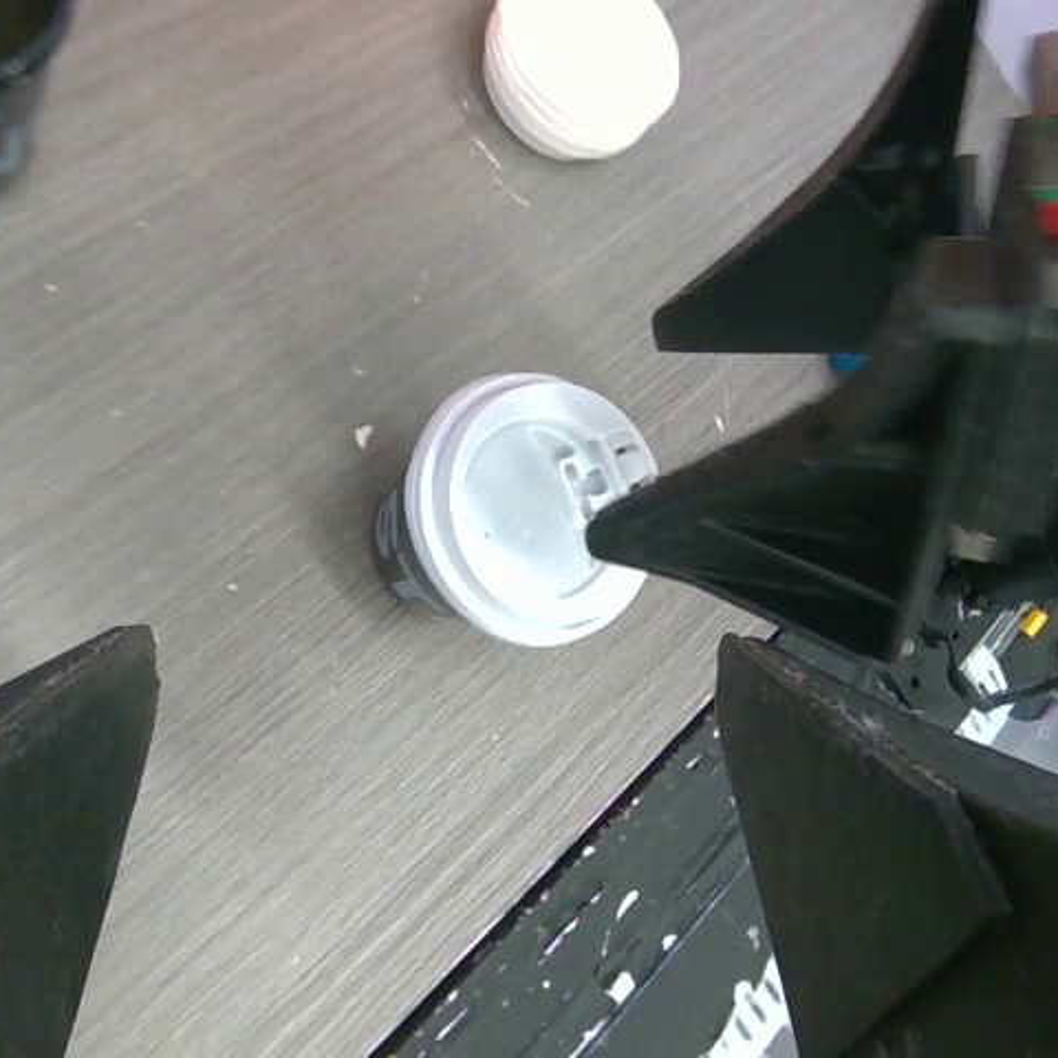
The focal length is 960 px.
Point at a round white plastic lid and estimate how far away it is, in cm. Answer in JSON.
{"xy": [530, 457], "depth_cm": 30.6}
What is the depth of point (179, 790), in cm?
34.7
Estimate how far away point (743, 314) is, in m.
0.281
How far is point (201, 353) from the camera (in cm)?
37.6
